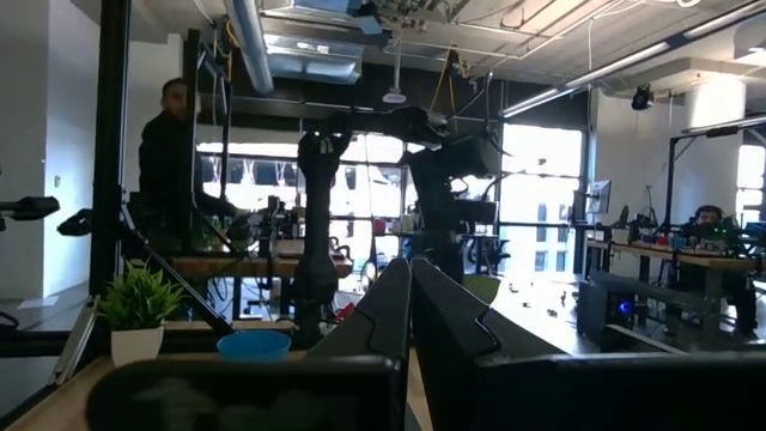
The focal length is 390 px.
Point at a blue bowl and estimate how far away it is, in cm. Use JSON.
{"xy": [248, 346], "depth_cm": 68.6}
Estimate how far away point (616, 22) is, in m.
3.77
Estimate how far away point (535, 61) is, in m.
4.64
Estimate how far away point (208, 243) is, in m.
1.89
